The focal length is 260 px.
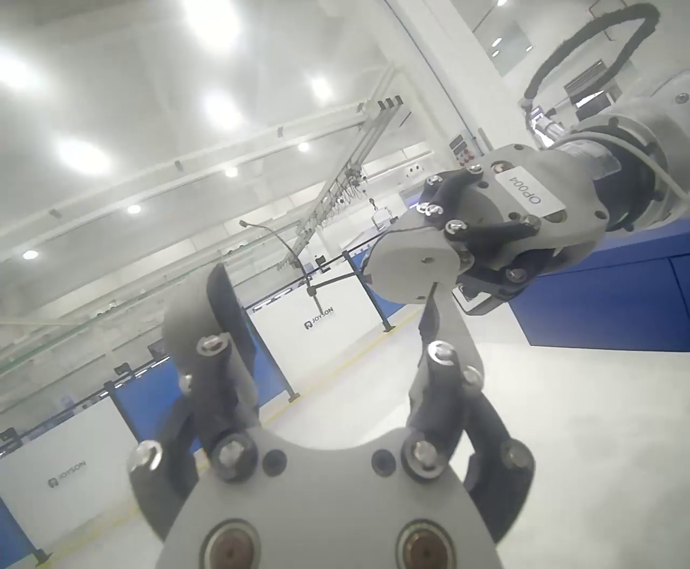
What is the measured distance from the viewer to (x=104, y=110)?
3.118m

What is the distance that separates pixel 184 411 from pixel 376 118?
558.7cm

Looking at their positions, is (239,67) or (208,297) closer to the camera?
(208,297)

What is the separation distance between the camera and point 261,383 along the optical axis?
2.895m

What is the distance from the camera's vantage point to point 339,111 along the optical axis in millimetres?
4799

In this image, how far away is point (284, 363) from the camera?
9.914 feet

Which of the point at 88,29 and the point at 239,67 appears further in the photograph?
the point at 239,67

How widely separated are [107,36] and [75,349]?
5.161 m

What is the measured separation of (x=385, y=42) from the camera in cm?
407.2

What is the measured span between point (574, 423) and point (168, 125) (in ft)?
16.494

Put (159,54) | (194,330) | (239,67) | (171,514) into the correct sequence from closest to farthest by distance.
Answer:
(171,514) < (194,330) < (159,54) < (239,67)

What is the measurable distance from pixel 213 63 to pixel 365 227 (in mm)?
3737

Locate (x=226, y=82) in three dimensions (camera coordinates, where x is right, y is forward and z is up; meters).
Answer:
(-1.630, 3.710, 3.029)

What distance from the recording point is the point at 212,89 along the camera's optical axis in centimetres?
367.3

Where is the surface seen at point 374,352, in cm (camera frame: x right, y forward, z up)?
(45.1, 297.5, -78.7)

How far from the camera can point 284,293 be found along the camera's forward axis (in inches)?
122.84

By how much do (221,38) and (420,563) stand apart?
5080 millimetres

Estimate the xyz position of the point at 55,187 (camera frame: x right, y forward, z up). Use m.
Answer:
(-3.940, 3.320, 1.364)

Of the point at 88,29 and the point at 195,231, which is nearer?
the point at 88,29

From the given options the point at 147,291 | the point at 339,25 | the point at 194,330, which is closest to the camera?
the point at 194,330

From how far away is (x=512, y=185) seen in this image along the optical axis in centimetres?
13.1

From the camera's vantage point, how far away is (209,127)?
13.050 feet

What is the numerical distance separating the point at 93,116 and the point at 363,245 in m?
3.948
